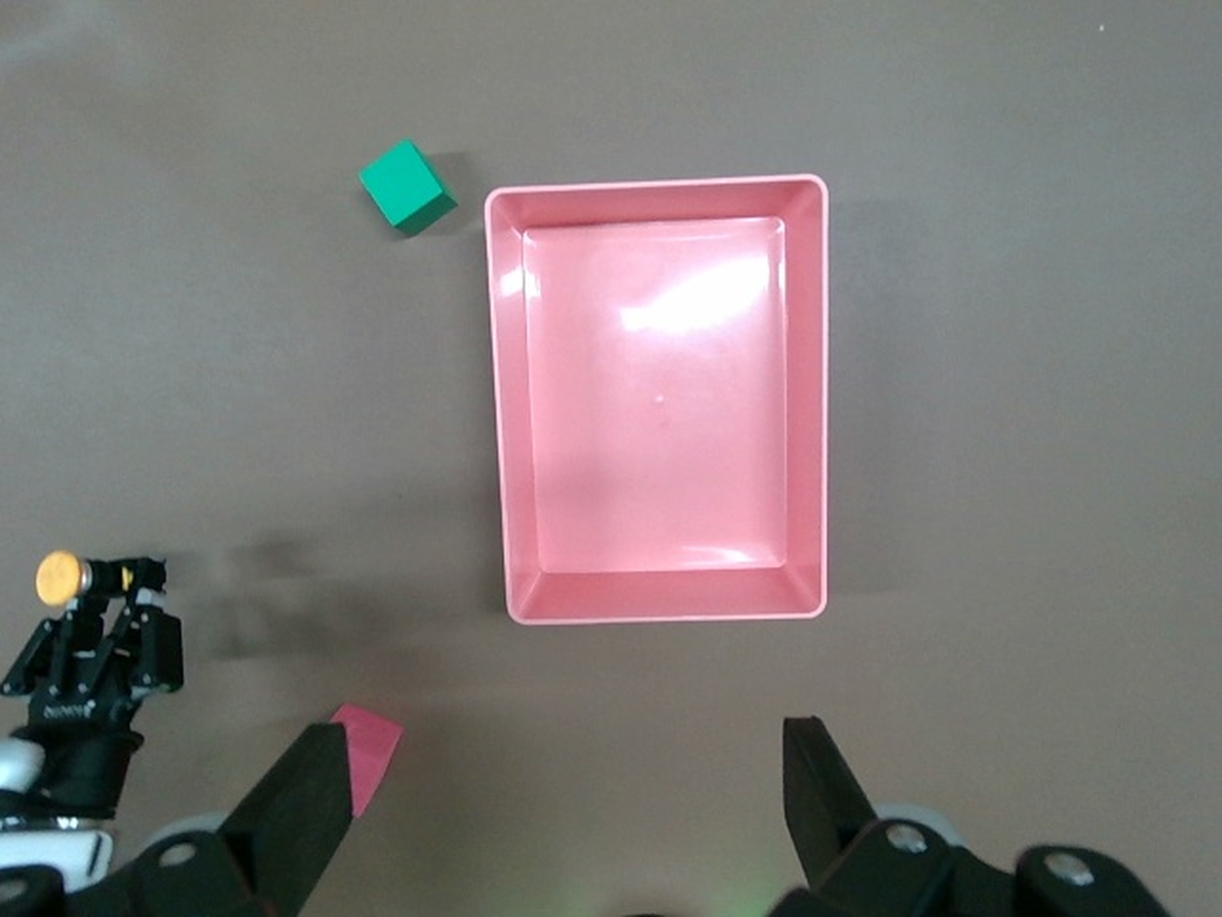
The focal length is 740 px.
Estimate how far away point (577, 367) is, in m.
0.639
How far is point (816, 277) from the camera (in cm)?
54.2
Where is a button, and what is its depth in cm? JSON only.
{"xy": [63, 572], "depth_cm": 52.3}
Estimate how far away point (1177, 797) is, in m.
0.673
